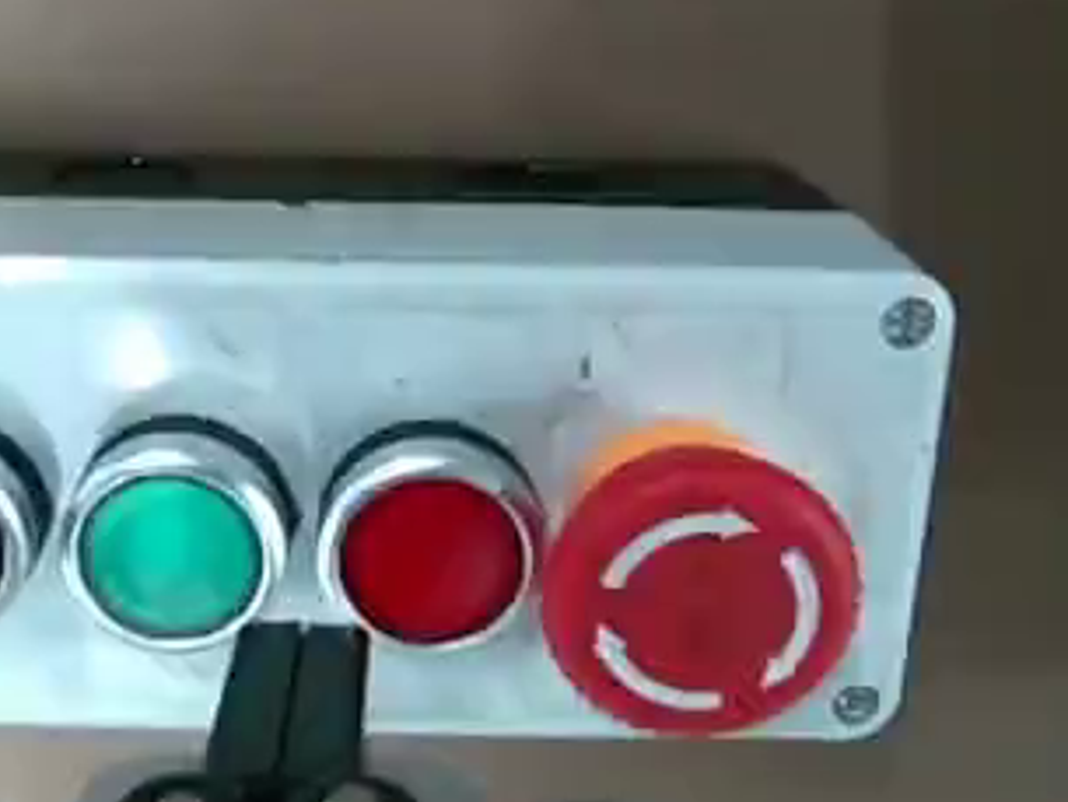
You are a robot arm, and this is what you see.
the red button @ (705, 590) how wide About 38 millimeters.
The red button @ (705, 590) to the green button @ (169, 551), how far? About 67 millimeters.
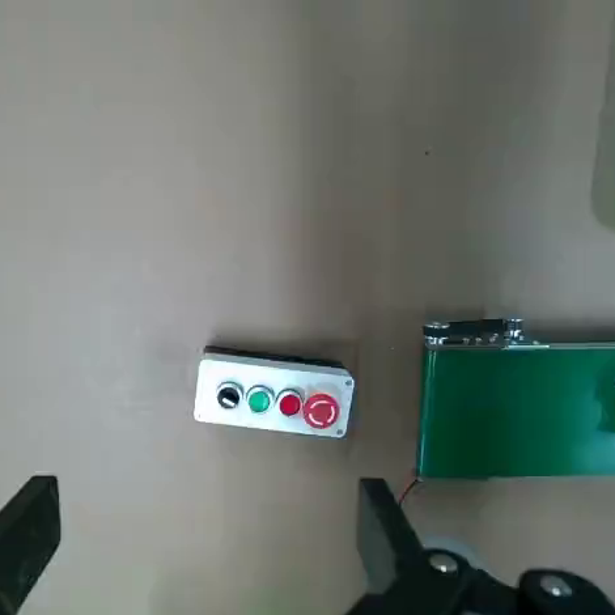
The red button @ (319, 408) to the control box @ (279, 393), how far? About 47 millimeters.
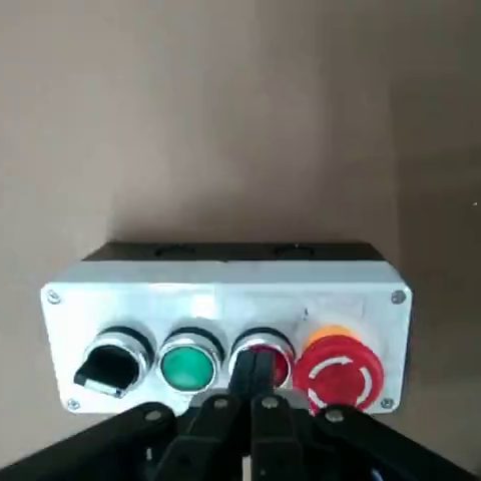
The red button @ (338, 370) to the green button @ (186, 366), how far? About 67 millimeters.
